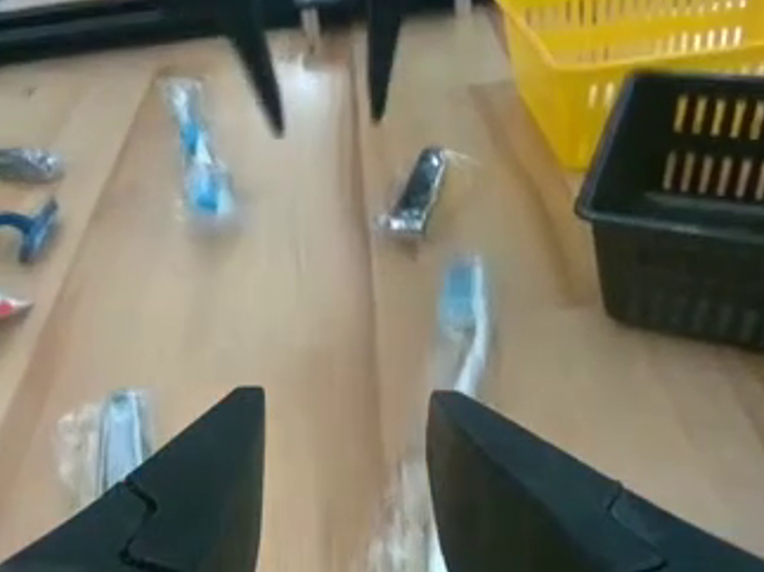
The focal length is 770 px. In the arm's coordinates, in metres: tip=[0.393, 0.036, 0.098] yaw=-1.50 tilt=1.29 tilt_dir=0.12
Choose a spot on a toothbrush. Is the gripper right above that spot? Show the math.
Toothbrush: at (464, 317)
Going straight down, the gripper lands: below the picture
Error right in the picture ≈ 0.039 m
Error up in the picture ≈ 0.144 m
Picture right, in the arm's axes = (cos(yaw), sin(yaw)) = (cos(-1.50), sin(-1.50)) = (0.071, -0.997)
Picture up, in the arm's axes = (-sin(yaw), cos(yaw)) = (0.997, 0.071)
Move = error right × picture right + error up × picture up = 0.039 × (0.071, -0.997) + 0.144 × (0.997, 0.071) = (0.146, -0.029) m
New position = tip + move = (0.393, 0.036) + (0.146, -0.029) = (0.539, 0.007) m
Length of the move = √(0.146² + (-0.029)²) = 0.149 m
Lined up (within 0.02 m)? 0.149 ≥ 0.02, so no
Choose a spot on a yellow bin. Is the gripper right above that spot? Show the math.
Yellow bin: at (758, 10)
Going straight down, the gripper lands: below the picture
Error right in the picture ≈ 0.226 m
Error up in the picture ≈ 0.330 m
Picture right, in the arm's axes = (cos(yaw), sin(yaw)) = (cos(-1.50), sin(-1.50)) = (0.071, -0.997)
Picture up, in the arm's axes = (-sin(yaw), cos(yaw)) = (0.997, 0.071)
Move = error right × picture right + error up × picture up = 0.226 × (0.071, -0.997) + 0.330 × (0.997, 0.071) = (0.345, -0.202) m
New position = tip + move = (0.393, 0.036) + (0.345, -0.202) = (0.738, -0.166) m
Length of the move = √(0.345² + (-0.202)²) = 0.400 m
Lined up (within 0.02 m)? 0.400 ≥ 0.02, so no
